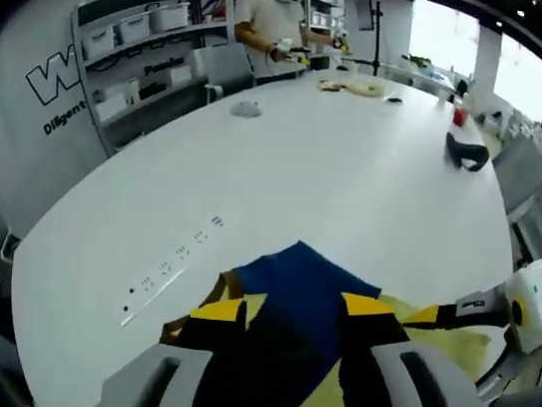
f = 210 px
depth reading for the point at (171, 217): 389 mm
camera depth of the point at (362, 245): 314 mm
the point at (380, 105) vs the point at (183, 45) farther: the point at (183, 45)
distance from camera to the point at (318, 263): 292 mm
